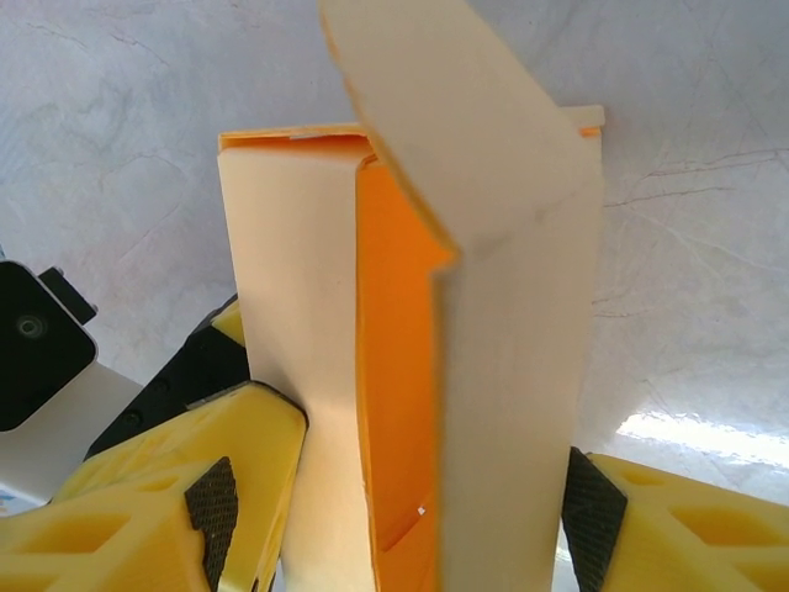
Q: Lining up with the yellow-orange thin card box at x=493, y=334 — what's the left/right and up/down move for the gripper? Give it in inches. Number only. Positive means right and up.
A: 0.5, 1.5
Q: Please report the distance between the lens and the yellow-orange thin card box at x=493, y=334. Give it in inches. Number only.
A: 2.6
